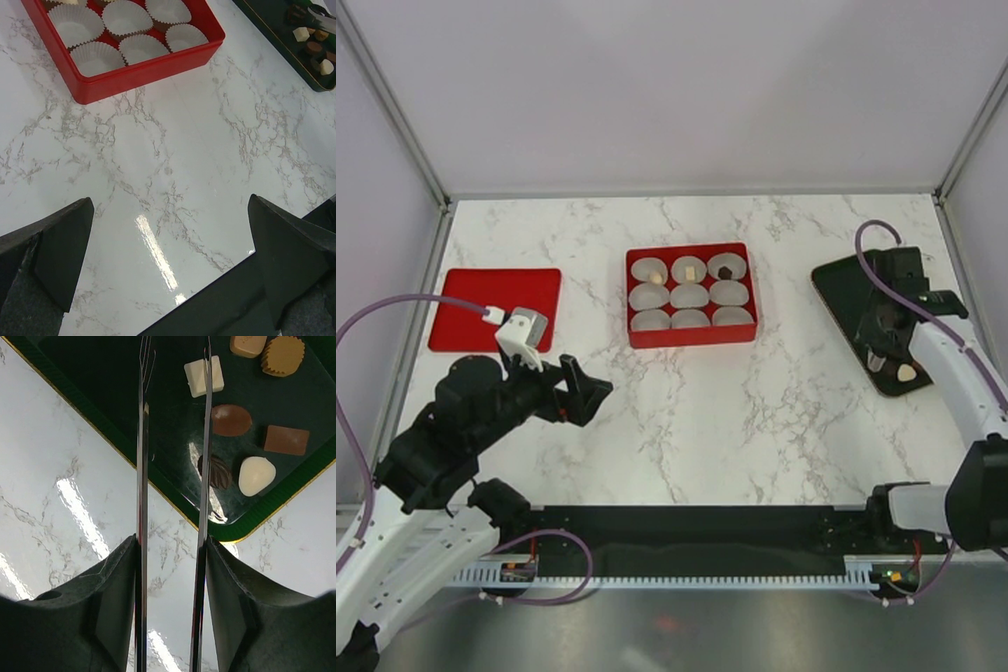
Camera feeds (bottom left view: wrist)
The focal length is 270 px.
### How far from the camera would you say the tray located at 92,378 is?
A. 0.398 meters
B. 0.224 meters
B

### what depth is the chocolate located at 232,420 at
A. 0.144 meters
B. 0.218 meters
B

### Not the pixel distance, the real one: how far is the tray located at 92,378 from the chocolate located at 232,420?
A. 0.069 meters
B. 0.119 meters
B

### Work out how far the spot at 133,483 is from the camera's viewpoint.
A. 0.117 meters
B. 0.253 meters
B

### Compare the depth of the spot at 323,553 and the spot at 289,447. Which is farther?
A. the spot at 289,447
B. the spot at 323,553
B

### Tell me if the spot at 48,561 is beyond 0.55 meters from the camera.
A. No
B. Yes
A

